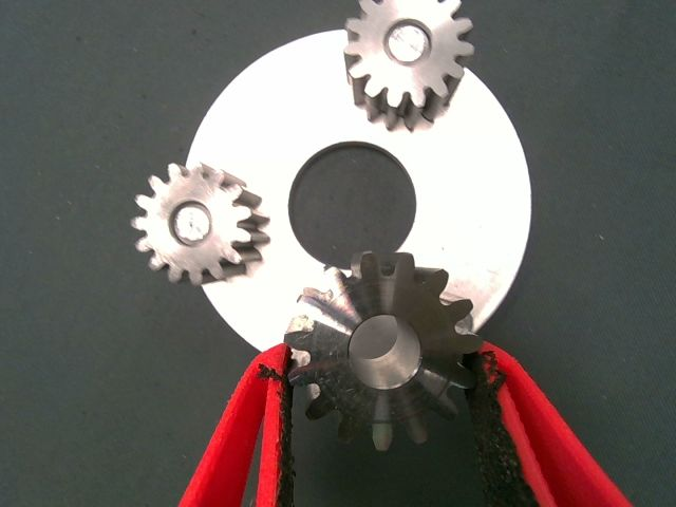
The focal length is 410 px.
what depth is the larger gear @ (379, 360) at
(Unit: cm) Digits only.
8.3
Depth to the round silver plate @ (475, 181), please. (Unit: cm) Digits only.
16.0
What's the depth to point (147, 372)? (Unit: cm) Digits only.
17.7
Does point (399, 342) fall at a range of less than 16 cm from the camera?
yes
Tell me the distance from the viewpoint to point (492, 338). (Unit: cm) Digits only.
16.7
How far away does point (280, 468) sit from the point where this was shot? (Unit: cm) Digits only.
6.5
